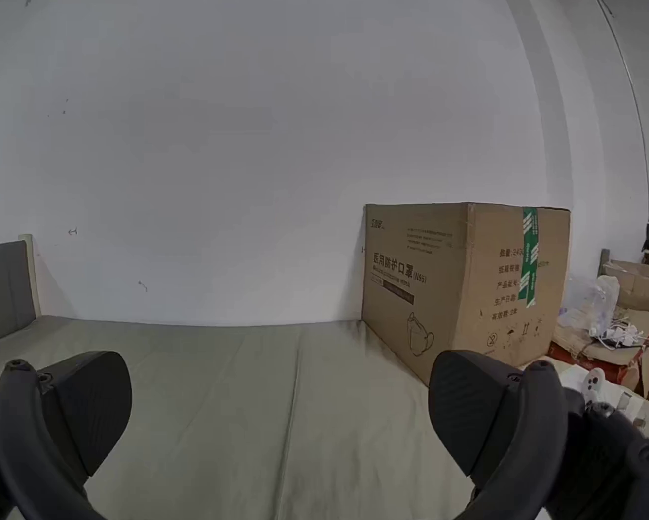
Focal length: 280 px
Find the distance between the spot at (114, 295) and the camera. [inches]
The depth is 36.8 inches.
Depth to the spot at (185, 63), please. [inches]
It's roughly 33.5 inches from the lens.
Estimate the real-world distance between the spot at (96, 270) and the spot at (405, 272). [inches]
I get 46.8 inches.
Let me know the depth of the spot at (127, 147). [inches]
Somewhere near 33.6 inches.
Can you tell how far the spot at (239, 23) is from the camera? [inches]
About 34.4 inches from the camera.
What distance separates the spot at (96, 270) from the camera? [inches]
It's 35.3 inches away.
